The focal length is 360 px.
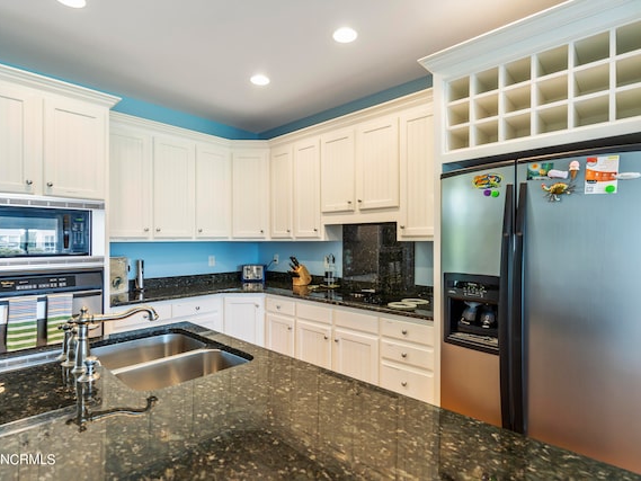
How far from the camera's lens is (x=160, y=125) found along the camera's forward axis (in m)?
3.29

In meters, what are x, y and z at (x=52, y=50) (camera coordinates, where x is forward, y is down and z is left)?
(2.51, -1.32, 1.86)

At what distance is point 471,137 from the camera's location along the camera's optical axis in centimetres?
209

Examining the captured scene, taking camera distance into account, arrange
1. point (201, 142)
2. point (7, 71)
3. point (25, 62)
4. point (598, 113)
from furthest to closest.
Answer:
1. point (201, 142)
2. point (25, 62)
3. point (7, 71)
4. point (598, 113)

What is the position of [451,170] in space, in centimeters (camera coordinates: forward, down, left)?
(219, -42, -78)

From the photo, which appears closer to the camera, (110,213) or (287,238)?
(110,213)

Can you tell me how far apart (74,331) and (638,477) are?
150cm

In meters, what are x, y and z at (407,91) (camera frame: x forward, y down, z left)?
(3.10, -1.26, -0.73)

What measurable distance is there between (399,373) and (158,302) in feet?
6.44

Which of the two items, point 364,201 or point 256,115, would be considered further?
point 256,115

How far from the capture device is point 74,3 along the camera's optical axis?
200 centimetres

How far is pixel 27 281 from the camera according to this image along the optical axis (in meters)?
2.28

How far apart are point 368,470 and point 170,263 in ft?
11.3

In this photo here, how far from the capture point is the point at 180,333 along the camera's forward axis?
5.65 ft

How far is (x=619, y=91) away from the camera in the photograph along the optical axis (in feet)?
5.33

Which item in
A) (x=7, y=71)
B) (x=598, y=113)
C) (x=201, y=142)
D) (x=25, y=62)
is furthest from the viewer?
(x=201, y=142)

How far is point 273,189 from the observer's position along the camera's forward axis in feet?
12.6

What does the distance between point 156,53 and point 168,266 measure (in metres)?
1.99

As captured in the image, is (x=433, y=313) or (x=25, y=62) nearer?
(x=433, y=313)

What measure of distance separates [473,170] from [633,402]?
47.0 inches

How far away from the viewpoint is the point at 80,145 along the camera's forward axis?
2.57 metres

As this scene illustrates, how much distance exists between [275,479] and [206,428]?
0.82ft

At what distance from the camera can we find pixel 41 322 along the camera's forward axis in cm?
233
